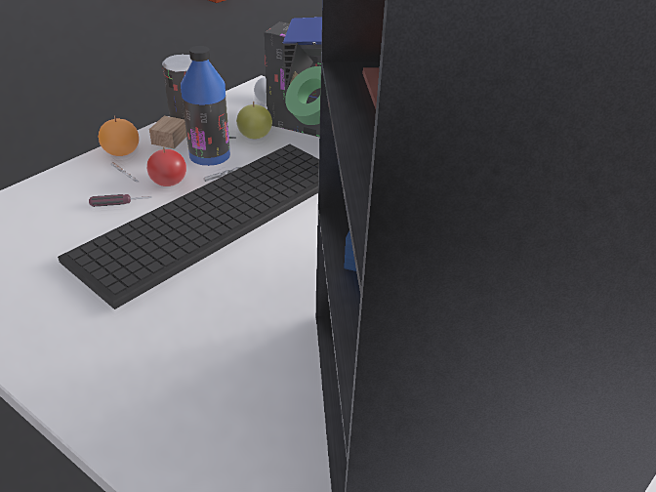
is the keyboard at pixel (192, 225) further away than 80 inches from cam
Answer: nope
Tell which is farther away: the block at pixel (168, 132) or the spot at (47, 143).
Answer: The farther one is the spot at (47, 143).
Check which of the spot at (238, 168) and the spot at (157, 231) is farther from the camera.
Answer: The spot at (238, 168) is more distant.
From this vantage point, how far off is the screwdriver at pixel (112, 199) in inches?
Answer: Around 38.8 inches.
